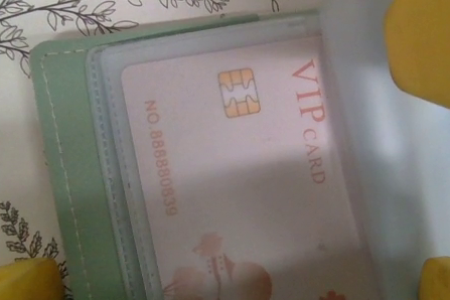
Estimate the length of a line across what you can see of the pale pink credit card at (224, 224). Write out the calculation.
Real span: about 4.8 cm
Edges: (153, 239), (349, 199)
Apparent span = sqrt((349 - 153)^2 + (239 - 199)^2) = 200 px
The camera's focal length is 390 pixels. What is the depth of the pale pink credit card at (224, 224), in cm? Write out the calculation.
Depth = focal length * real span / apparent span = 390 * 4.8 / 200 = 9.4 cm
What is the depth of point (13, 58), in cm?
10.0
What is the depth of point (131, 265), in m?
0.090
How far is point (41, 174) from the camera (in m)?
0.098
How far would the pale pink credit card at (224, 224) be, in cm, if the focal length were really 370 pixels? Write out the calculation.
Depth = focal length * real span / apparent span = 370 * 4.8 / 200 = 8.9 cm
